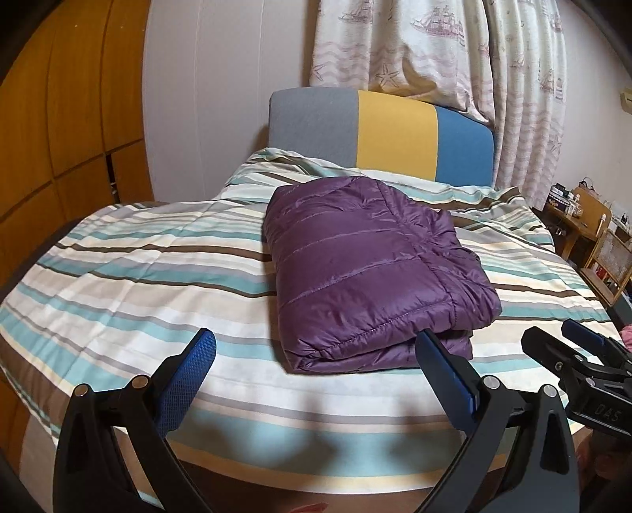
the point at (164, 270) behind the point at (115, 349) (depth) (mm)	127
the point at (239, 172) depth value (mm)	805
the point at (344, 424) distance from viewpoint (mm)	179
